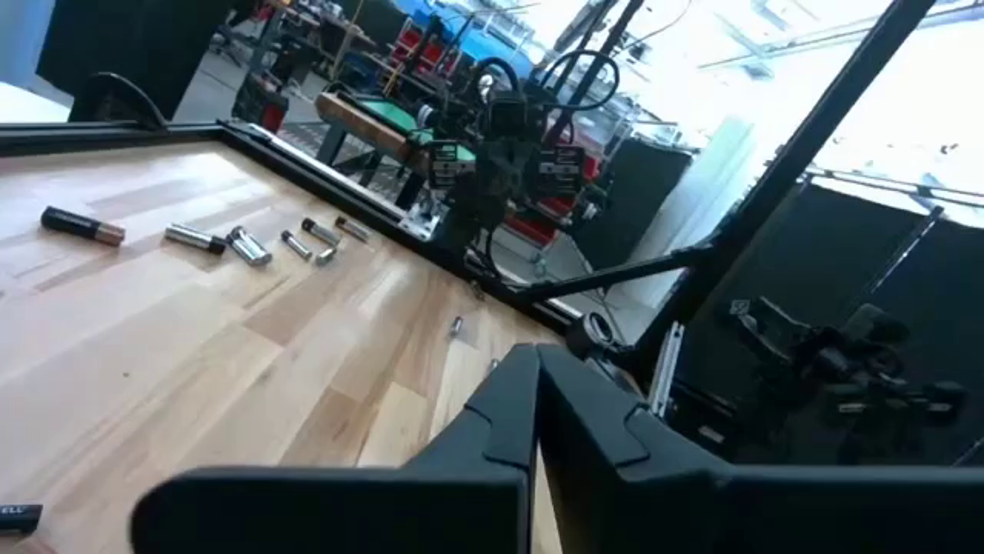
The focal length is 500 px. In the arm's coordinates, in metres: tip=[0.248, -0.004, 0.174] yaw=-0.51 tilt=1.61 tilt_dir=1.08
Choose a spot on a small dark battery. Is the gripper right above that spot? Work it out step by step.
Small dark battery: pixel (59, 220)
Going straight down, the gripper lands: below the image
Error right in the image ≈ -0.281 m
Error up in the image ≈ 0.258 m
Image right, in the arm's axes = (cos(yaw), sin(yaw)) = (cos(-0.51), sin(-0.51)) = (0.873, -0.488)
Image up, in the arm's axes = (-sin(yaw), cos(yaw)) = (0.488, 0.873)
Move = error right × image right + error up × image up = -0.281 × (0.873, -0.488) + 0.258 × (0.488, 0.873) = (-0.119, 0.362) m
Target = tip + move = (0.248, -0.004) + (-0.119, 0.362) = (0.129, 0.358) m
Length of the move = √((-0.119)² + 0.362²) = 0.381 m
Lined up (within 0.02 m)? 0.381 ≥ 0.02, so no
